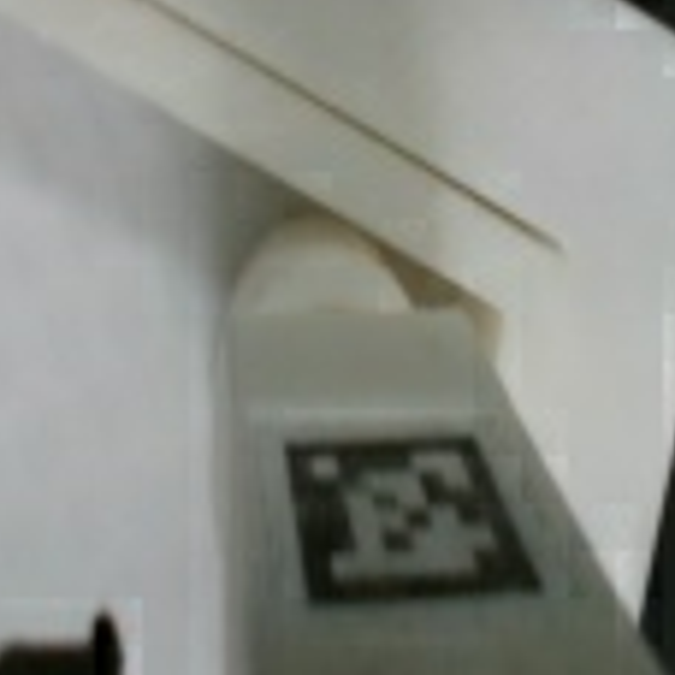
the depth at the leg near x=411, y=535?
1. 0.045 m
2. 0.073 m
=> 2
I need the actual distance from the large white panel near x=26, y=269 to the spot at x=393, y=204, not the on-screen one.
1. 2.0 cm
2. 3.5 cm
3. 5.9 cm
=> 3
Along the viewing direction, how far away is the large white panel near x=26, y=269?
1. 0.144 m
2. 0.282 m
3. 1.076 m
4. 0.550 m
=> 1
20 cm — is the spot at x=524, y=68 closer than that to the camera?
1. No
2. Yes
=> 2
